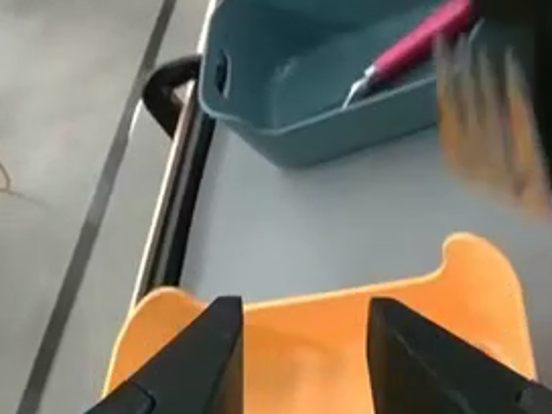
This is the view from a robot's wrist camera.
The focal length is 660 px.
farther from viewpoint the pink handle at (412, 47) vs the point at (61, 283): point at (61, 283)
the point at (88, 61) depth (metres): 2.56
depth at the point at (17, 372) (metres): 1.75
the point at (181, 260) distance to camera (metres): 0.47
